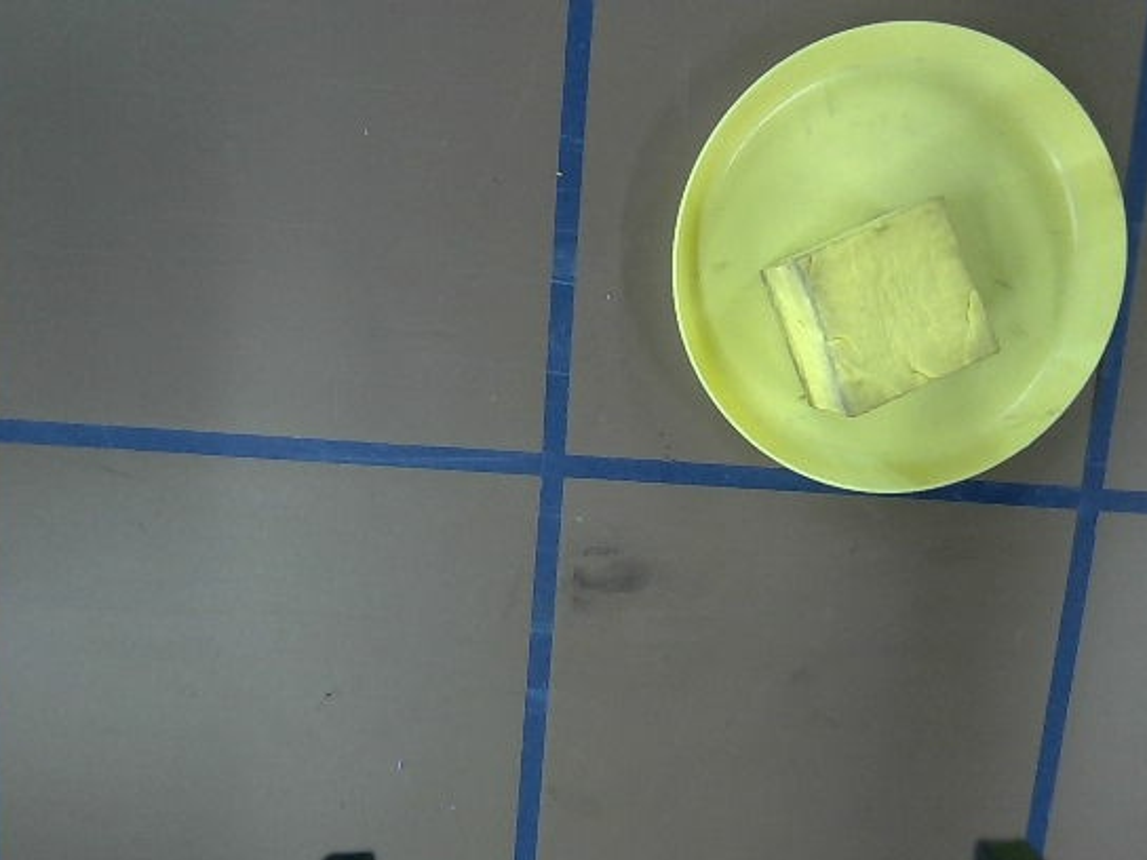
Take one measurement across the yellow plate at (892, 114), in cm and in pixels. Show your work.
Actual span ≈ 18.6 cm
Opposite edges: (673, 256), (1124, 256)
Span in pixels = 1124 - 673 = 451 px
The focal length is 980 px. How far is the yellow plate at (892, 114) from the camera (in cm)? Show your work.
Distance = focal length × actual span / span in pixels = 980 × 18.6 / 451 = 40.4 cm
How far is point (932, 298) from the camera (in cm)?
35.5
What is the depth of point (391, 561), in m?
0.428
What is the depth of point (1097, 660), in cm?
44.8
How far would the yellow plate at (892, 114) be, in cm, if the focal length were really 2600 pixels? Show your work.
Distance = focal length × actual span / span in pixels = 2600 × 18.6 / 451 = 107.2 cm
